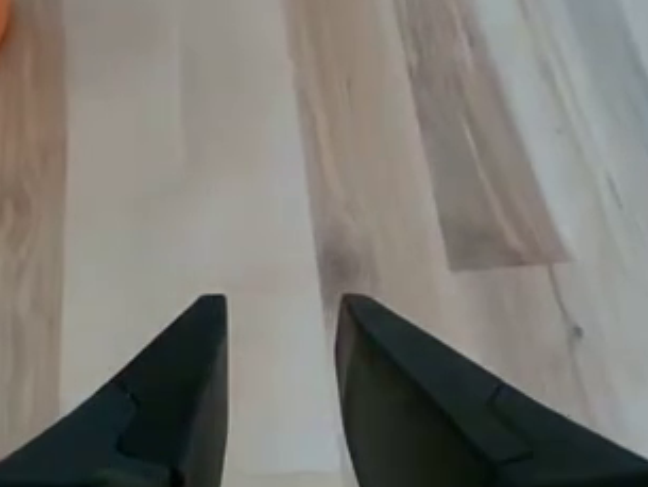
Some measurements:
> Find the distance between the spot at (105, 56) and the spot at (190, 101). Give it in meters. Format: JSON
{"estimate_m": 0.042}
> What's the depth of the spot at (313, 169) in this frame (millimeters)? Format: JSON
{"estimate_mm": 249}
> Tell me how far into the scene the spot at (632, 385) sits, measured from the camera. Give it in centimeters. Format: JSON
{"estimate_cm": 22.7}
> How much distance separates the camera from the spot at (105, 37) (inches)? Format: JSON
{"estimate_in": 10.5}
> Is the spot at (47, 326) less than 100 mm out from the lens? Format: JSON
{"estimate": false}
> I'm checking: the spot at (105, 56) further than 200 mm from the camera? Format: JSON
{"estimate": true}
